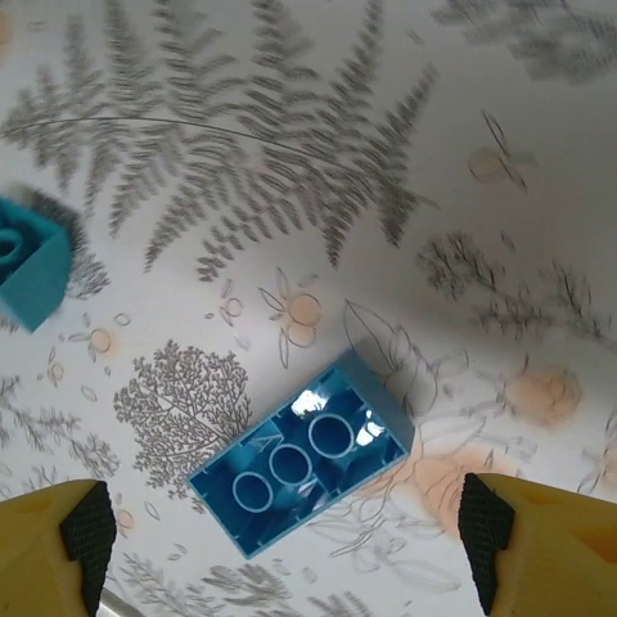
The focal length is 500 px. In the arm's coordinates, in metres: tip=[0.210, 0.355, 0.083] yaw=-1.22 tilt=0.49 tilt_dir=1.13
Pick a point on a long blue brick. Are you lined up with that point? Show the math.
Long blue brick: at (302, 469)
Going straight down, the gripper lands at: (347, 417)
Gap right in the picture ≈ -0.013 m
Gap up in the picture ≈ -0.018 m
Picture right, in the arm's axes = (cos(yaw), sin(yaw)) = (cos(-1.22), sin(-1.22)) = (0.344, -0.939)
Picture up, in the arm's axes = (-sin(yaw), cos(yaw)) = (0.939, 0.344)
Move = gap right × picture right + gap up × picture up = -0.013 × (0.344, -0.939) + (-0.018) × (0.939, 0.344) = (-0.021, 0.006) m
Goal = tip + move = (0.210, 0.355) + (-0.021, 0.006) = (0.189, 0.361) m
Distance to move = √((-0.021)² + 0.006²) = 0.022 m
Lined up (within 0.02 m)? 0.022 ≥ 0.02, so no
